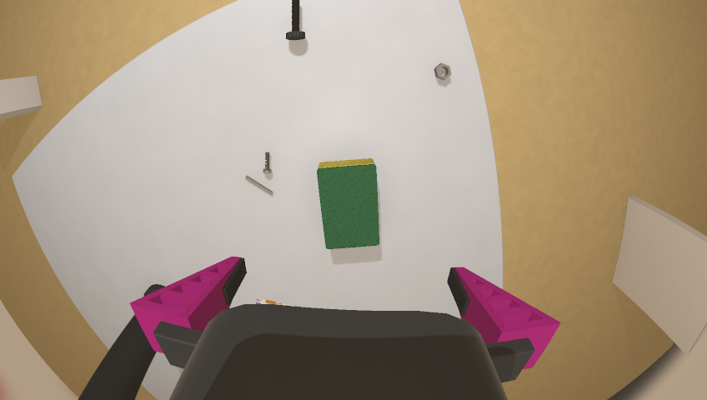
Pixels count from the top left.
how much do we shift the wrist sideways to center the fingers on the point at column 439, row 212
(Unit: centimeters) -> 12.8 centimeters to the right.
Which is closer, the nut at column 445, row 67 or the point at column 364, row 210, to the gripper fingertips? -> The point at column 364, row 210.
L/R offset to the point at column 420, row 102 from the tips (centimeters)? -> 8.8 centimeters to the right.
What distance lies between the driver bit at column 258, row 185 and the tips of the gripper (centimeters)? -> 30.3 centimeters.
